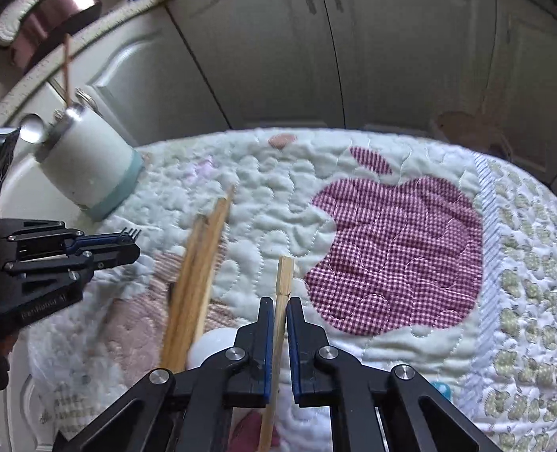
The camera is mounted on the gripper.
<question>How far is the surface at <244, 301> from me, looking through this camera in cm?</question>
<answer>14.9 centimeters</answer>
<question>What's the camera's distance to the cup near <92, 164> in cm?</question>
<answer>19.8 centimeters</answer>
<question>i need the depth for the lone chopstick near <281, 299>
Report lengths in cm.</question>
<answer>11.3 centimeters</answer>
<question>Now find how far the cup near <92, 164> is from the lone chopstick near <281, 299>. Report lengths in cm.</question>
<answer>23.8 centimeters</answer>
